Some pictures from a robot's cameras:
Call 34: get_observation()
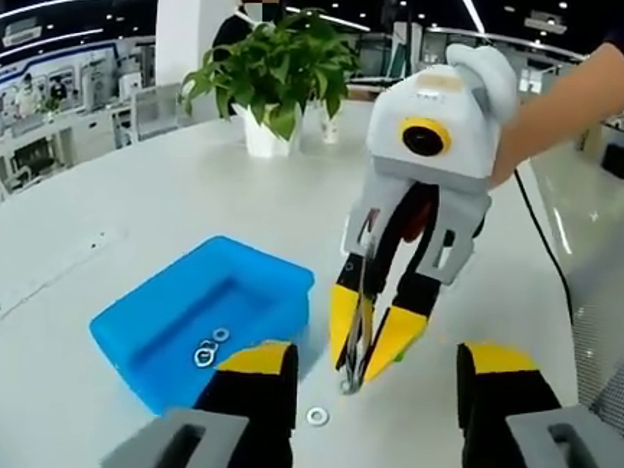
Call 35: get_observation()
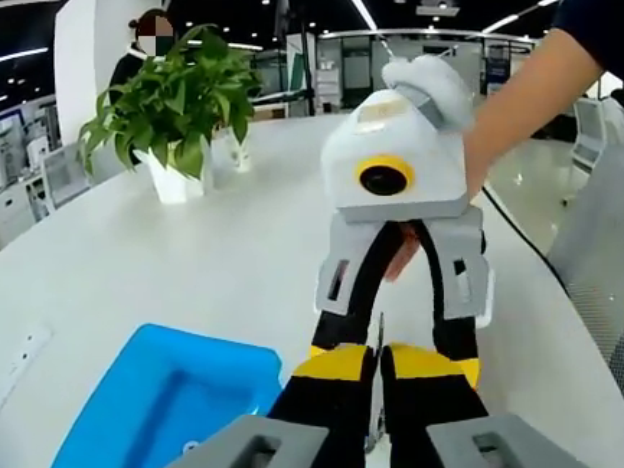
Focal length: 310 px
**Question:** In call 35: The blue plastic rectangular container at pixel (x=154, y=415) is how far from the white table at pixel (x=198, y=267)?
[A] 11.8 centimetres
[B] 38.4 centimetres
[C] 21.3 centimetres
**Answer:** C

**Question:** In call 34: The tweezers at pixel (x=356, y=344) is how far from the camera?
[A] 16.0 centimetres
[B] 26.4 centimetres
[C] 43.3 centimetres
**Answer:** A

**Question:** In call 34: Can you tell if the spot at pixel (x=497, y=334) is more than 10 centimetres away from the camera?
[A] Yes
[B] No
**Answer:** A

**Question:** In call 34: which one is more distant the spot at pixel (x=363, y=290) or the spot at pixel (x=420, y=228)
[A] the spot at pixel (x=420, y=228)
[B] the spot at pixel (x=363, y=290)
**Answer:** A

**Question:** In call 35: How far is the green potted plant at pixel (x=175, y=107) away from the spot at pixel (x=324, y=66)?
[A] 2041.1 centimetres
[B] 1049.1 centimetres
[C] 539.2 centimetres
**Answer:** C

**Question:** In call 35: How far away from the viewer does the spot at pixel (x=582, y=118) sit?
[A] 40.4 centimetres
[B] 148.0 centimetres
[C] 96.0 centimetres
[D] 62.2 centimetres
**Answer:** B

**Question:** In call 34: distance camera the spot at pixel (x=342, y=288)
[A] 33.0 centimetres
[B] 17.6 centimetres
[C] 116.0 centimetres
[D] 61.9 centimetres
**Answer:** B

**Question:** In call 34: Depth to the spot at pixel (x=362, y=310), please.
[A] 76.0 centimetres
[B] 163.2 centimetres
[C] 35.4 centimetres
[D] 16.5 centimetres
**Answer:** D

